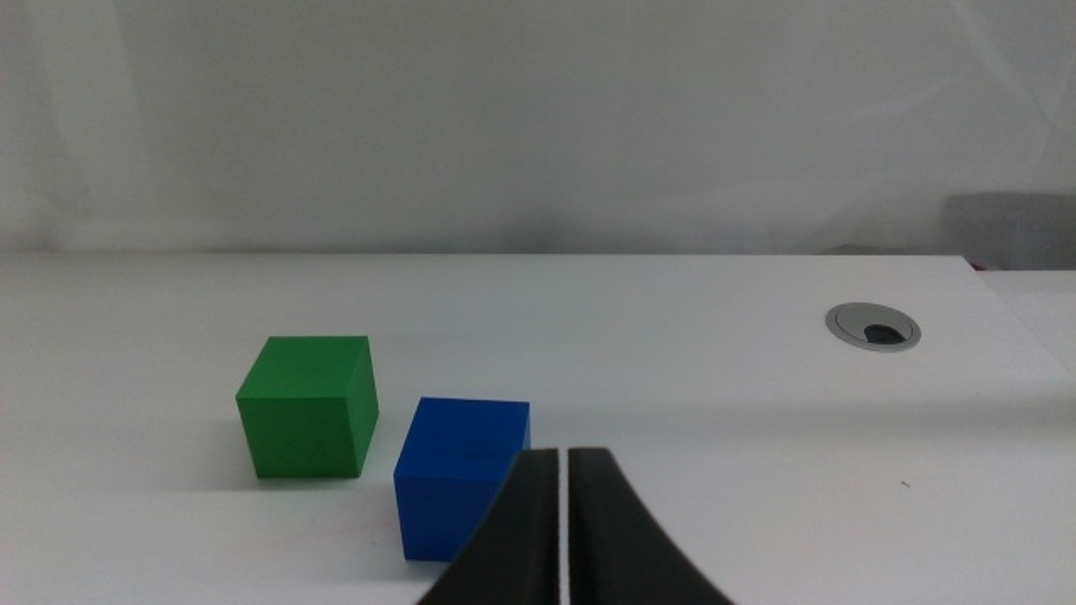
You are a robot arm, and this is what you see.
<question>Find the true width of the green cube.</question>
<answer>70 mm</answer>
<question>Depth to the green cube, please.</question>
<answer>346 mm</answer>
